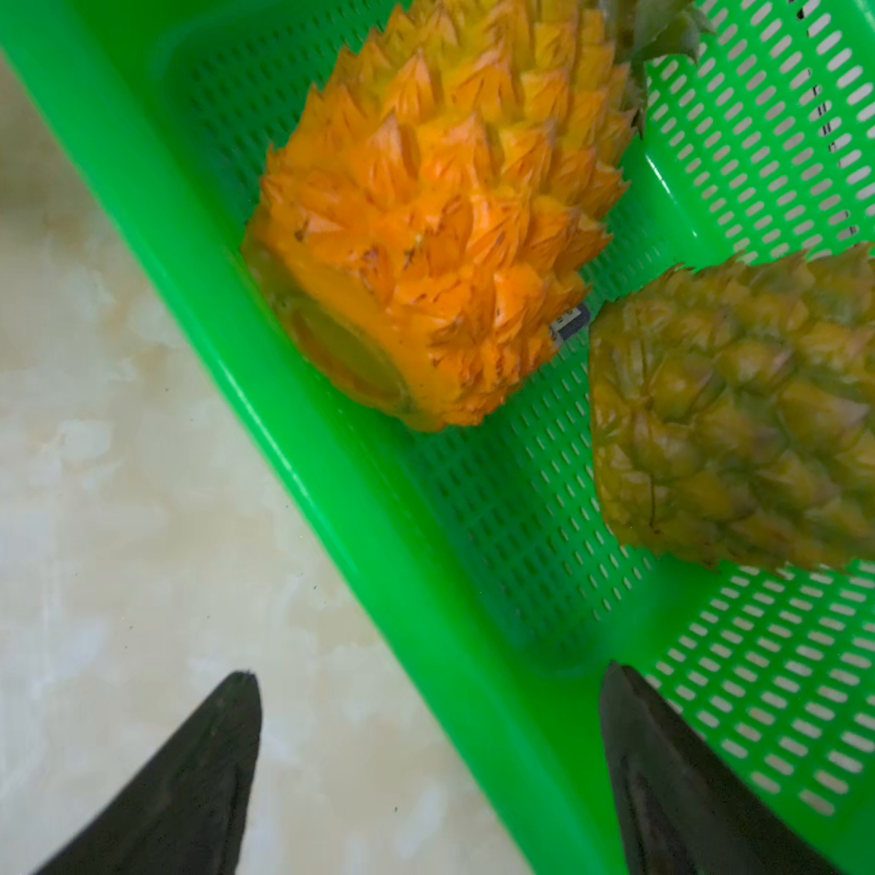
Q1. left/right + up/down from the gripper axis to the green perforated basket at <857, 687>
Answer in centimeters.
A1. Right 13.9 centimeters, down 5.7 centimeters.

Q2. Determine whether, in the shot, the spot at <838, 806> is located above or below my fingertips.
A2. Below.

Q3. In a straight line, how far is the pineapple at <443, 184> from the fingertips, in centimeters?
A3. 11.0 centimeters.

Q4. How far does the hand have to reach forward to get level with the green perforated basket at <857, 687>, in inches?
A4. 1.8 inches.

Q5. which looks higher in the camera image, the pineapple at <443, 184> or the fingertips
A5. The pineapple at <443, 184>.

